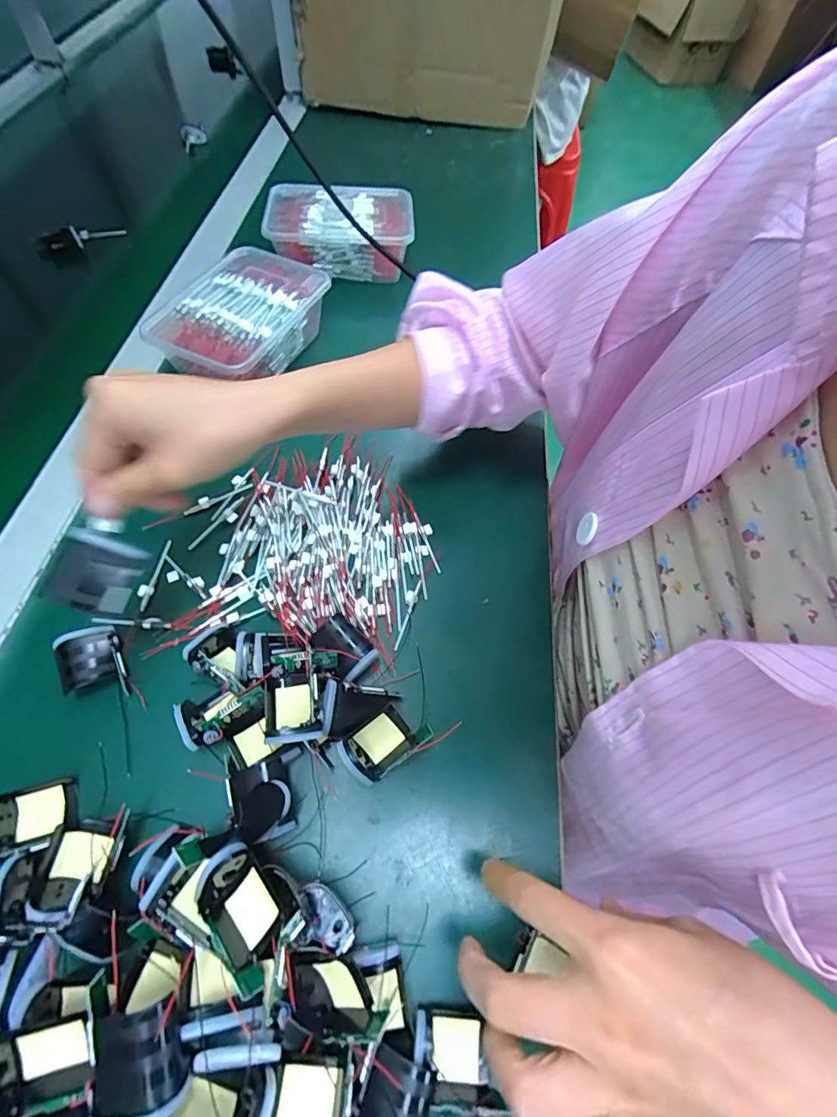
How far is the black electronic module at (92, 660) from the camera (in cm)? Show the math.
Opposite edges: (55, 660), (124, 660)
Actual size ≈ 4.7 cm
Size in the image = 124 - 55 = 69 px
Focal length ≈ 460 px
Depth = focal length · actual size / size in the image = 460 · 4.7 / 69 = 31.3 cm
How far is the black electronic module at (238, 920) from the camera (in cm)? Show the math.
Opposite edges: (203, 870), (263, 983)
Actual size ≈ 6.2 cm
Size in the image = √((263 - 203)² + (983 - 870)²) = 128 px
Depth = focal length · actual size / size in the image = 460 · 6.2 / 128 = 22.3 cm
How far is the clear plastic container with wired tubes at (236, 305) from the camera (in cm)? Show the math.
Opposite edges: (140, 327), (319, 327)
Actual size ≈ 18.2 cm
Size in the image = 319 - 140 = 179 px
Depth = focal length · actual size / size in the image = 460 · 18.2 / 179 = 46.8 cm
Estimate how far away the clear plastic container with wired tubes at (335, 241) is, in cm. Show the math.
Opposite edges: (261, 229), (414, 237)
Actual size ≈ 18.7 cm
Size in the image = √((414 - 261)² + (237 - 229)²) = 153 px
Depth = focal length · actual size / size in the image = 460 · 18.7 / 153 = 56.2 cm
